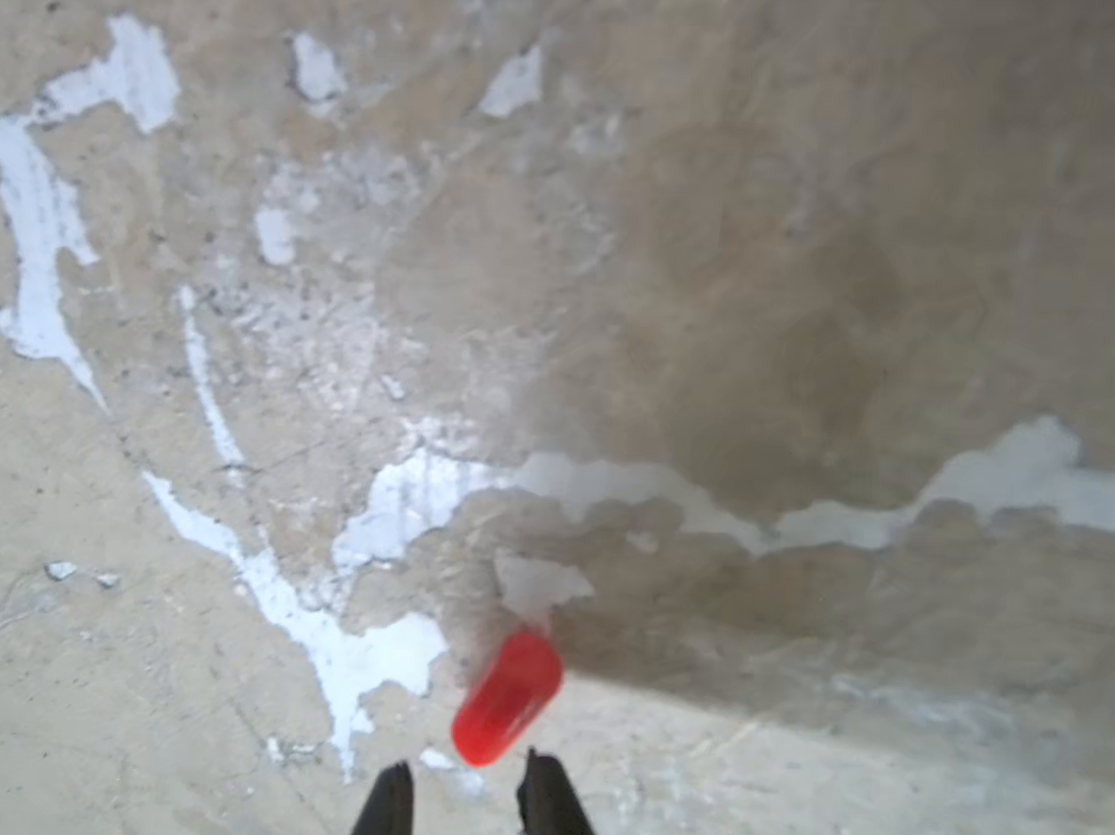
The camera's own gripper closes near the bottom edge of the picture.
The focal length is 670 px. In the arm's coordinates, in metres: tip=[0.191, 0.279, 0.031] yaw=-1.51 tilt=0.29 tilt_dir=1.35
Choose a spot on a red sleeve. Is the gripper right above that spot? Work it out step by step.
Red sleeve: at (507, 700)
Spot straight below the gripper: (496, 718)
Gap right in the image ≈ 0.001 m
Gap up in the image ≈ 0.003 m
Image right, in the arm's axes = (cos(yaw), sin(yaw)) = (cos(-1.51), sin(-1.51)) = (0.061, -0.998)
Image up, in the arm's axes = (-sin(yaw), cos(yaw)) = (0.998, 0.061)
Move = gap right × image right + gap up × image up = 0.001 × (0.061, -0.998) + 0.003 × (0.998, 0.061) = (0.003, -0.001) m
Target = tip + move = (0.191, 0.279) + (0.003, -0.001) = (0.194, 0.278) m
Distance to move = √(0.003² + (-0.001)²) = 0.003 m
Lined up (within 0.02 m)? 0.003 < 0.02, so yes
